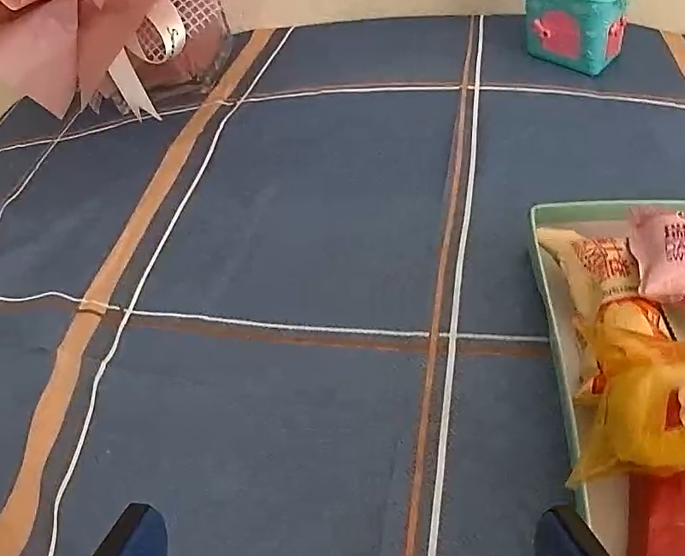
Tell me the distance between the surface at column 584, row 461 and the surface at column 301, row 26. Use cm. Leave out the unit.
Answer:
50.8
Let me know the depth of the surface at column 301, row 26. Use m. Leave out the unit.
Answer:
0.520
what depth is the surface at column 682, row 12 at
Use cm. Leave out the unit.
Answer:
39.8
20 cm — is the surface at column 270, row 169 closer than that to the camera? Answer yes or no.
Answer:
no
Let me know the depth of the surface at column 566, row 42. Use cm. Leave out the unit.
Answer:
36.8
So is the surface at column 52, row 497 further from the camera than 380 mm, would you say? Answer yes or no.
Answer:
no
